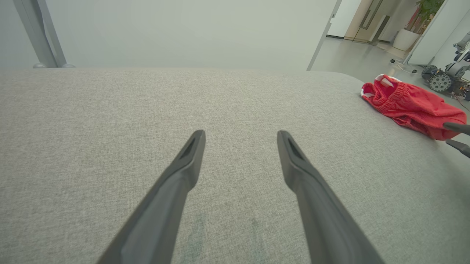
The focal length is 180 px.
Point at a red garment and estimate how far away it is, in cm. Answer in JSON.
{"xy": [418, 110], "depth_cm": 31.2}
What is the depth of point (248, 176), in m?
0.18
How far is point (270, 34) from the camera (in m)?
0.67
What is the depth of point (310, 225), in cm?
6.4
